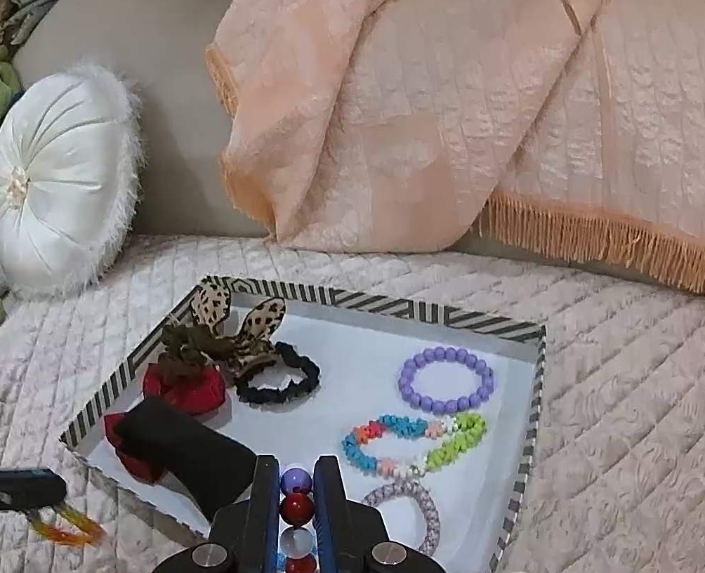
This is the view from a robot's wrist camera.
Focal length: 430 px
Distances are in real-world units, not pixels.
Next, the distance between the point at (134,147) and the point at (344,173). 29.9 centimetres
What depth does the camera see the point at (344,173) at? 46.6 centimetres
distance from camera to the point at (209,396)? 31.0 centimetres
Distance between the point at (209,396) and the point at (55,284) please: 40.9 centimetres
